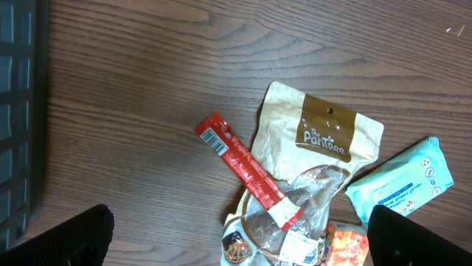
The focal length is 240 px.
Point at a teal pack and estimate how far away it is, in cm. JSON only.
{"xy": [411, 178], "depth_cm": 29.3}
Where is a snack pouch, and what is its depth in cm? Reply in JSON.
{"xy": [317, 141], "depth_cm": 26.5}
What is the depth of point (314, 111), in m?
0.27
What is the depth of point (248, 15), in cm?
25.0
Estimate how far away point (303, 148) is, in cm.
26.2
